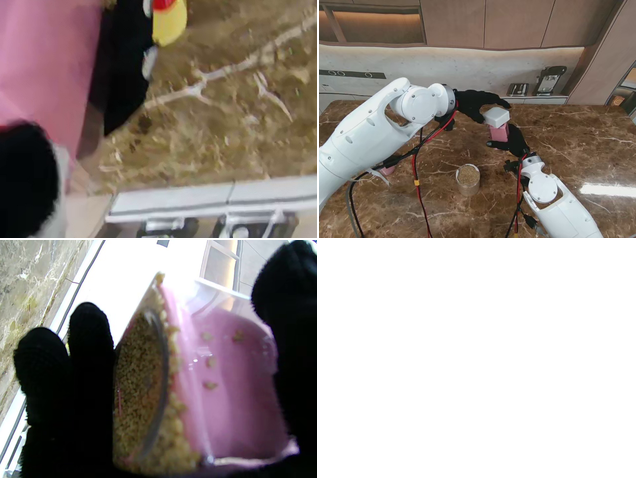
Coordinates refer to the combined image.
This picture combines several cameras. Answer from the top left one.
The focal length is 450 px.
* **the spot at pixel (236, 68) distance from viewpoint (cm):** 46
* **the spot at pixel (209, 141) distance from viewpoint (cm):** 56
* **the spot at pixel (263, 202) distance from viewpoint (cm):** 59
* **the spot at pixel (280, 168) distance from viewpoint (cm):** 56
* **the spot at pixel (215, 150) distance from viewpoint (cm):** 57
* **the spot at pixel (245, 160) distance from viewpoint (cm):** 57
